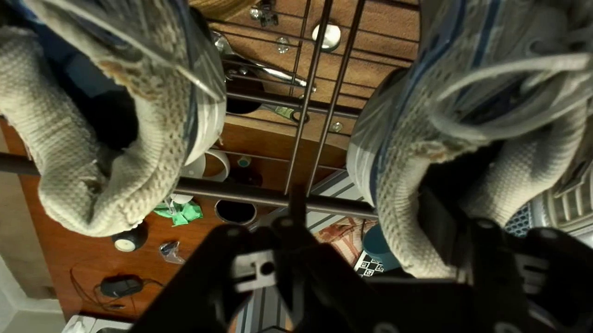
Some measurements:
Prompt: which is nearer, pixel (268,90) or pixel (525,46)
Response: Pixel (525,46)

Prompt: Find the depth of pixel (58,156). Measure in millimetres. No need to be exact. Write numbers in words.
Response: One hundred fifty-one millimetres

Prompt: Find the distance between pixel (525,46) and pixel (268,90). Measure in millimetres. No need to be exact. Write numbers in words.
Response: Four hundred thirty-six millimetres

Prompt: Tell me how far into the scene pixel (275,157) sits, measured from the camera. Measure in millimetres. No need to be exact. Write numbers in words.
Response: Six hundred twenty-one millimetres

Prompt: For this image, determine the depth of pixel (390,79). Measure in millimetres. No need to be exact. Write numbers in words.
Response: Two hundred two millimetres

